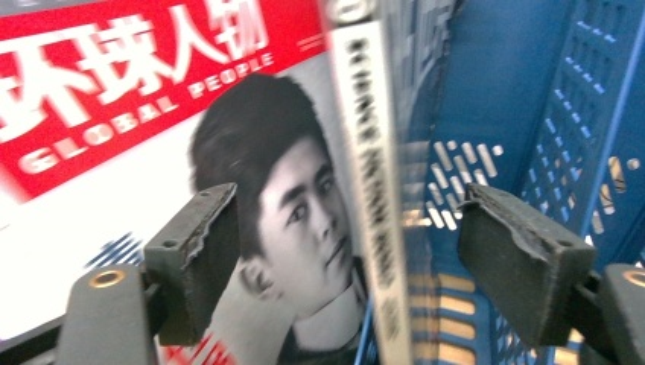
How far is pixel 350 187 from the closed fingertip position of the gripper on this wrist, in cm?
13.2

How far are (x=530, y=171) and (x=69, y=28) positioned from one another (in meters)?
0.26

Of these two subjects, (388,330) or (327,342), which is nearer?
(388,330)

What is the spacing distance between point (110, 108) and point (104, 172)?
0.076 feet

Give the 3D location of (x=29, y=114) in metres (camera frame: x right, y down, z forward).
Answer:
(-0.088, -0.020, 0.098)

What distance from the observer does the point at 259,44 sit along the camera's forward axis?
0.17 meters

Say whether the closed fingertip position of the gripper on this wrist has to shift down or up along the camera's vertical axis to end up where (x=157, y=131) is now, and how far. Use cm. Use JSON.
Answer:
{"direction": "up", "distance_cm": 2.7}

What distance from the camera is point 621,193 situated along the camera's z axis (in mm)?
231

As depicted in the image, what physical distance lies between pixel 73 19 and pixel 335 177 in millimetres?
159

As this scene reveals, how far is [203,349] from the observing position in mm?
132

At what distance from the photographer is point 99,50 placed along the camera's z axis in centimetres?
11.5

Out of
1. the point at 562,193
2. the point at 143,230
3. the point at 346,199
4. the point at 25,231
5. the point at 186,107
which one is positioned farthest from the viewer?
the point at 346,199

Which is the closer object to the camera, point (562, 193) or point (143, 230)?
point (143, 230)

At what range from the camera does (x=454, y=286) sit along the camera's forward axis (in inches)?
12.01

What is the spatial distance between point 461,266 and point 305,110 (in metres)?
0.21

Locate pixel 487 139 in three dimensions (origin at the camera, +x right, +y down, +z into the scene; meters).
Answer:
(0.123, -0.032, 0.245)

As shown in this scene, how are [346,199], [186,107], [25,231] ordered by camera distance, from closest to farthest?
[25,231] → [186,107] → [346,199]

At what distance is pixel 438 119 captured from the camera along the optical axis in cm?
25.2

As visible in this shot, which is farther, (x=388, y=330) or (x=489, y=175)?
(x=489, y=175)

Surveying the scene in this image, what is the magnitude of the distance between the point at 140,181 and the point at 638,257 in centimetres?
32.4

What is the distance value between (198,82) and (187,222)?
3.65 inches

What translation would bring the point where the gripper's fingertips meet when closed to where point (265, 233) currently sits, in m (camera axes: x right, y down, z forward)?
(-0.037, 0.020, 0.057)

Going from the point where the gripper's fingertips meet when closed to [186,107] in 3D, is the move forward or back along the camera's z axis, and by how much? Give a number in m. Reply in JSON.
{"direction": "forward", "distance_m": 0.028}

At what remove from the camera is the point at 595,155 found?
5.22 inches

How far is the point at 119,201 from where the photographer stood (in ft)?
0.38

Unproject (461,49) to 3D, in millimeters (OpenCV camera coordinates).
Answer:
(94, -89, 221)

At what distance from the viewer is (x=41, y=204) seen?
9.8 cm
